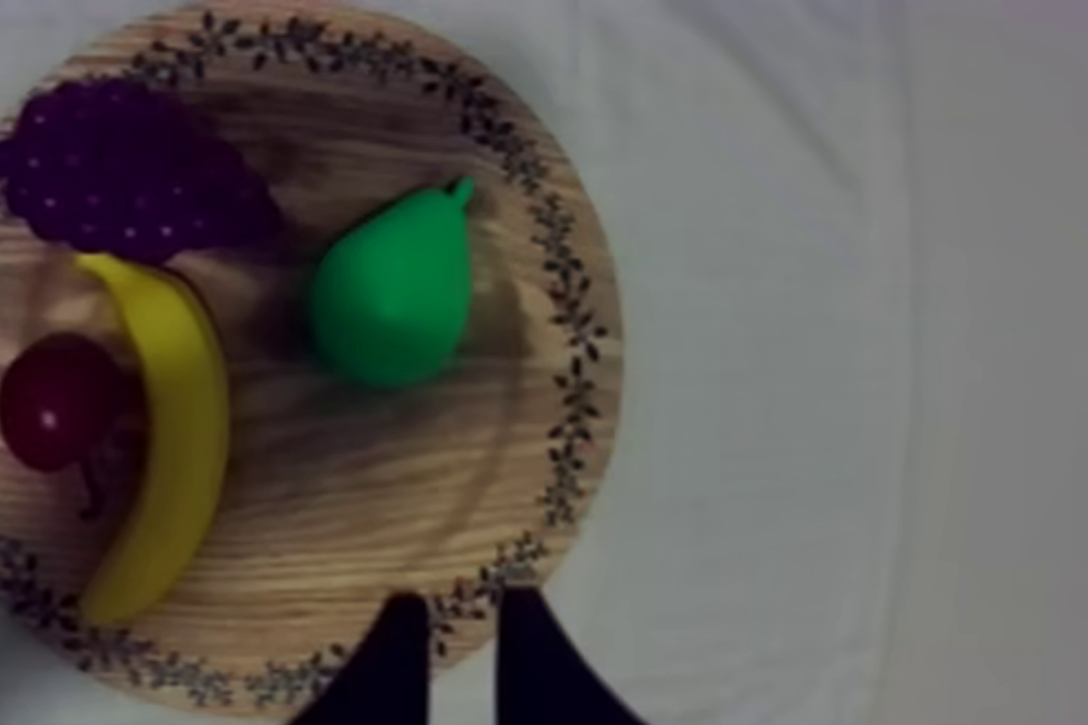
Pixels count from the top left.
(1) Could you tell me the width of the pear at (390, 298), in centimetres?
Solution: Best guess: 6.2 cm.
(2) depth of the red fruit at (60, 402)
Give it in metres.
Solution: Looks like 0.289 m.
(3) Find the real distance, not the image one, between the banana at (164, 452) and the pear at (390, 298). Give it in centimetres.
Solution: Looks like 10.7 cm.
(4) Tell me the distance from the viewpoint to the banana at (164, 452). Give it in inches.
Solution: Maybe 12.4 in.
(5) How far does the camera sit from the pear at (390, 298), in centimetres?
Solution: Roughly 32.5 cm from the viewpoint.
